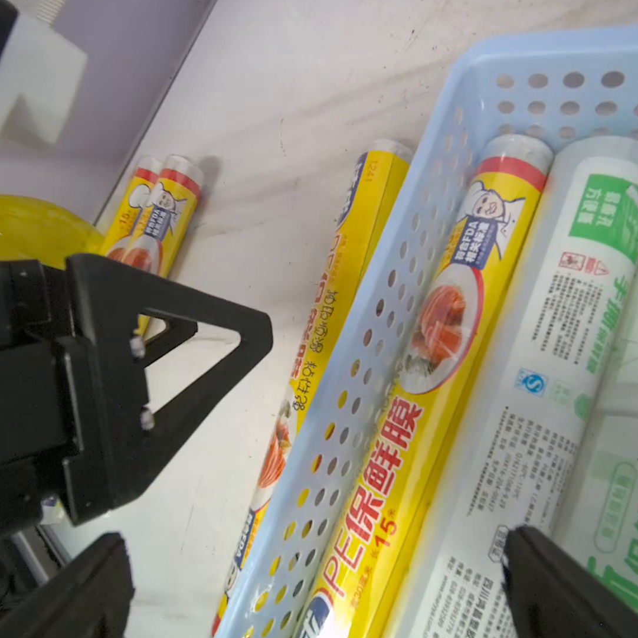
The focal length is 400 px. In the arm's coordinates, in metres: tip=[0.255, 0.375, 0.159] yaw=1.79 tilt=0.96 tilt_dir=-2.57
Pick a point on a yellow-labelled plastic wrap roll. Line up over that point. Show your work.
Yellow-labelled plastic wrap roll: pixel (369, 552)
Where the gripper would land: (418, 534)
Error right in the image ≈ -0.023 m
Error up in the image ≈ -0.007 m
Image right, in the arm's axes = (cos(yaw), sin(yaw)) = (cos(1.79), sin(1.79)) = (-0.217, 0.976)
Image up, in the arm's axes = (-sin(yaw), cos(yaw)) = (-0.976, -0.217)
Move = error right · image right + error up · image up = -0.023 · (-0.217, 0.976) + (-0.007) · (-0.976, -0.217) = (0.012, -0.021) m
Goal = tip + move = (0.255, 0.375) + (0.012, -0.021) = (0.267, 0.354) m
Distance to move = √(0.012² + (-0.021)²) = 0.024 m
Already lined up (within 0.02 m)? 0.024 ≥ 0.02, so no
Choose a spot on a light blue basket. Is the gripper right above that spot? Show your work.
Light blue basket: pixel (527, 83)
Where the gripper would land: (418, 534)
Error right in the image ≈ 0.080 m
Error up in the image ≈ 0.189 m
Image right, in the arm's axes = (cos(yaw), sin(yaw)) = (cos(1.79), sin(1.79)) = (-0.217, 0.976)
Image up, in the arm's axes = (-sin(yaw), cos(yaw)) = (-0.976, -0.217)
Move = error right · image right + error up · image up = 0.080 · (-0.217, 0.976) + 0.189 · (-0.976, -0.217) = (-0.202, 0.037) m
Goal = tip + move = (0.255, 0.375) + (-0.202, 0.037) = (0.053, 0.412) m
Distance to move = √((-0.202)² + 0.037²) = 0.205 m
Lined up (within 0.02 m)? 0.205 ≥ 0.02, so no
